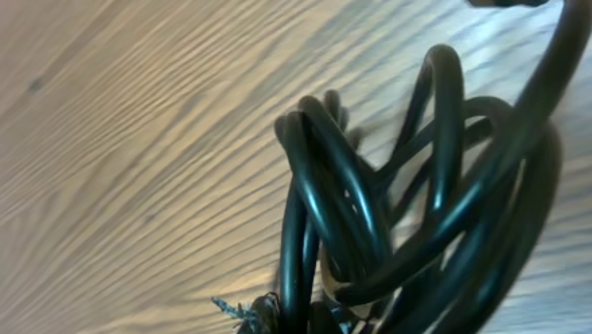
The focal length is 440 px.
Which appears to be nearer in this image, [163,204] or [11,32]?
[163,204]

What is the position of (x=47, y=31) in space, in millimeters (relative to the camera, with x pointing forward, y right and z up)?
(352, -200, 109)

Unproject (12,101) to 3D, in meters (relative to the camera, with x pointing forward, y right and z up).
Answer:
(0.389, -0.252, 0.058)

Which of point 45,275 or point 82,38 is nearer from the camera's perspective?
point 82,38

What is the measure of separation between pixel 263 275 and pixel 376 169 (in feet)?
0.338

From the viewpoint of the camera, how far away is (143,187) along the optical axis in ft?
1.043

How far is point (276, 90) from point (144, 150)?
11.8 centimetres

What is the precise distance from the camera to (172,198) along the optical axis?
0.305 metres

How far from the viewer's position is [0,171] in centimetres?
41.3

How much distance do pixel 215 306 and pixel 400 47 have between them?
0.203 metres

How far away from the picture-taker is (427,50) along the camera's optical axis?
8.20 inches

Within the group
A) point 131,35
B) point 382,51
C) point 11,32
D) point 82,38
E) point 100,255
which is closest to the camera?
point 382,51

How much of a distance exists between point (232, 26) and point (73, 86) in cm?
16.0

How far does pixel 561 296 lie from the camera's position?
19.2cm

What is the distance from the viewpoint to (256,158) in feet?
0.871

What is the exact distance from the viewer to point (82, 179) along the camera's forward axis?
352 mm

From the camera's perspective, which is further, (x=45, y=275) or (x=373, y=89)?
(x=45, y=275)

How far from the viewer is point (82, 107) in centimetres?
34.1

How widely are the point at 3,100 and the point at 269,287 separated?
308 millimetres

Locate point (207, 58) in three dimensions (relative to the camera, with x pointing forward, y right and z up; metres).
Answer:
(0.274, -0.055, 0.068)

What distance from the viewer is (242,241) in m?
0.279

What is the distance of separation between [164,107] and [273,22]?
10.0 centimetres

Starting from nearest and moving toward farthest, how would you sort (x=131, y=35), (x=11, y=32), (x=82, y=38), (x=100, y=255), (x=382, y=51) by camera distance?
1. (x=382, y=51)
2. (x=131, y=35)
3. (x=82, y=38)
4. (x=100, y=255)
5. (x=11, y=32)
